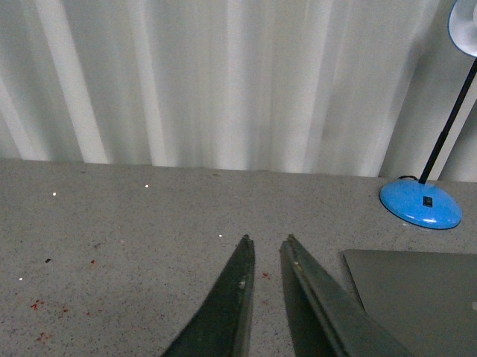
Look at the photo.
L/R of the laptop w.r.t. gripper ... Right
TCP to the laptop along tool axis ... 178 millimetres
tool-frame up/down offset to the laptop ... 244 millimetres down
